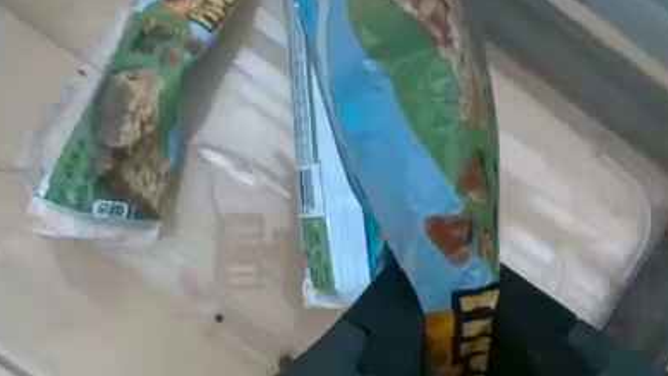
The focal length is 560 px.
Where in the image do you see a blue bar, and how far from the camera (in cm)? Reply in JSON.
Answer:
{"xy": [400, 141], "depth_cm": 7.7}

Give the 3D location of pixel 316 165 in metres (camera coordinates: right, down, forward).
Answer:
(-0.006, -0.008, 0.204)

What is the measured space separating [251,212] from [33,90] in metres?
0.096

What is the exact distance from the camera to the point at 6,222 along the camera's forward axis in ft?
0.738

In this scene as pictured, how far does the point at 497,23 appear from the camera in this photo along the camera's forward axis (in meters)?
0.218

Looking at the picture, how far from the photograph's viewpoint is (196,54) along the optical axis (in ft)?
0.668

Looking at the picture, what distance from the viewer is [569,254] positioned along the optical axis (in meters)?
0.223

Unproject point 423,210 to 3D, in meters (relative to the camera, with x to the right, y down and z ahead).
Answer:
(0.013, 0.003, 0.076)

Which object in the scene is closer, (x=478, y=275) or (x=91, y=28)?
(x=478, y=275)

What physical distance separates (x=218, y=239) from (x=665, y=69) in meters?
0.194

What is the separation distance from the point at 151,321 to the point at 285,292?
0.173 feet

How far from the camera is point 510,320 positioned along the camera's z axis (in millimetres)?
74

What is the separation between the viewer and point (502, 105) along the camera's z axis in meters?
0.224

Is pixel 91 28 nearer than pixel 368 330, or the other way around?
pixel 368 330

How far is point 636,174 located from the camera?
0.225m

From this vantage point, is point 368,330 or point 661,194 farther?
point 661,194

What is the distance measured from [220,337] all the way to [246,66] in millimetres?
108

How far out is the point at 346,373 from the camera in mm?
62
